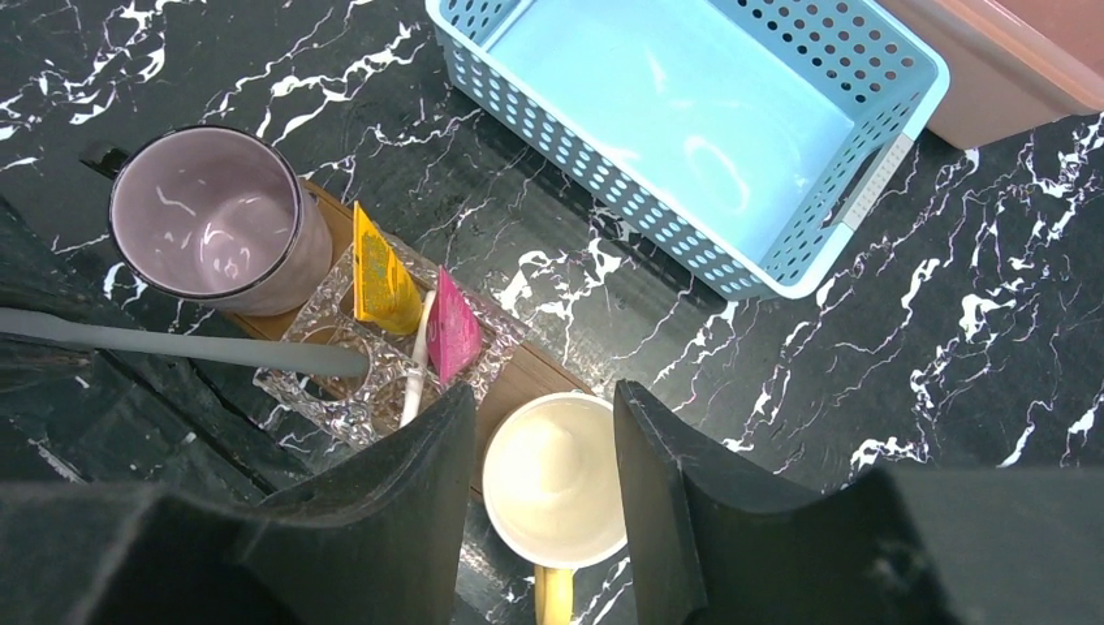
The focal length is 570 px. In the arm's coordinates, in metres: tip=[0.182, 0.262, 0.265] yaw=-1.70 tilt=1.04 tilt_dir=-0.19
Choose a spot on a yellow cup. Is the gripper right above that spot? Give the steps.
Yellow cup: pixel (557, 481)
Going straight down, the gripper lands at: (509, 402)
Gap right in the picture ≈ 0.018 m
Gap up in the picture ≈ -0.038 m
Picture right, in the arm's axes = (cos(yaw), sin(yaw)) = (cos(-1.70), sin(-1.70)) = (-0.129, -0.992)
Picture up, in the arm's axes = (-sin(yaw), cos(yaw)) = (0.992, -0.129)
Move = gap right × picture right + gap up × picture up = 0.018 × (-0.129, -0.992) + (-0.038) × (0.992, -0.129) = (-0.040, -0.013) m
Target = tip + move = (0.182, 0.262) + (-0.040, -0.013) = (0.142, 0.249) m
Length of the move = √((-0.040)² + (-0.013)²) = 0.042 m
Lined up (within 0.02 m)? 0.042 ≥ 0.02, so no
